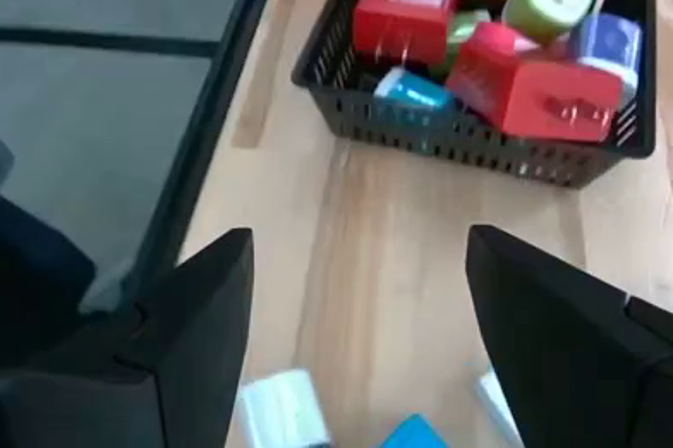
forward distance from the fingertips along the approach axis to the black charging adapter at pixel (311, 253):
can't see any black charging adapter
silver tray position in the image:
not in view
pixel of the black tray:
(462, 139)
